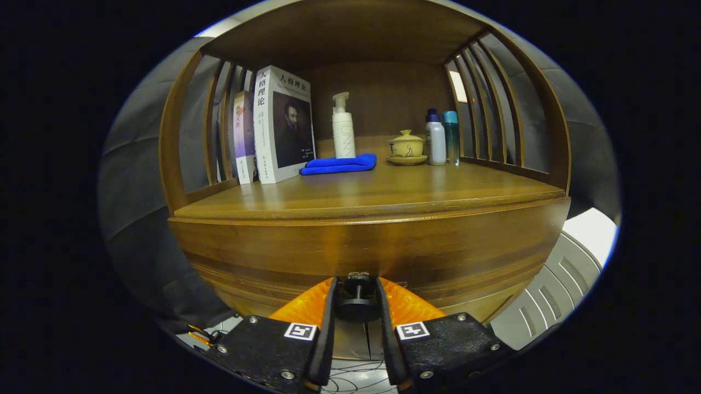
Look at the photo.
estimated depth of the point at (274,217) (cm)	13.1
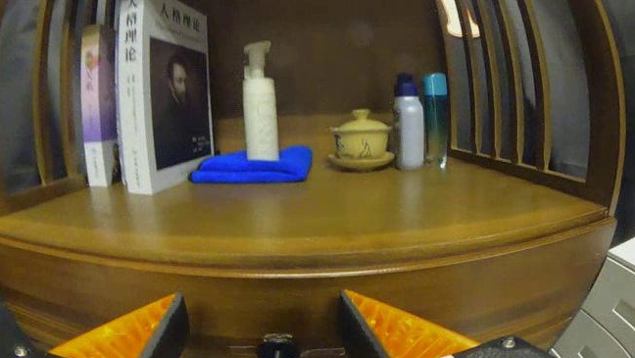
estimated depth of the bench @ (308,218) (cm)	23.7
